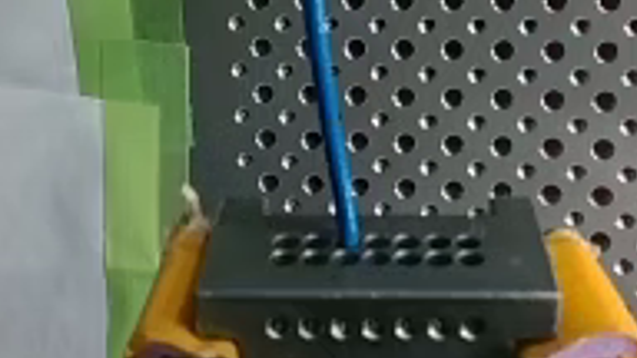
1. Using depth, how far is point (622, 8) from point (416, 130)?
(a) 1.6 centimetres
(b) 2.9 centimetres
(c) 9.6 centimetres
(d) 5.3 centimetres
(c) 9.6 centimetres
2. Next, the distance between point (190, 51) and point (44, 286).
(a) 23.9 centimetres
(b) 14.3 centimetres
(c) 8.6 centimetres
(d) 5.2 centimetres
(b) 14.3 centimetres
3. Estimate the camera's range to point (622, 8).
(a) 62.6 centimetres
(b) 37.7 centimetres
(b) 37.7 centimetres
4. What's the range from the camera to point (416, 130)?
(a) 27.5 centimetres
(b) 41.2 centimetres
(b) 41.2 centimetres
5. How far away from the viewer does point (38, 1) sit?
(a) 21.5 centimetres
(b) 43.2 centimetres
(b) 43.2 centimetres
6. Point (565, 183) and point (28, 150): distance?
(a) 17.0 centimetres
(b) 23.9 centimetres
(b) 23.9 centimetres
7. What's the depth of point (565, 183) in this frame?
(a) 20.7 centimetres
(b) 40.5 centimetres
(b) 40.5 centimetres
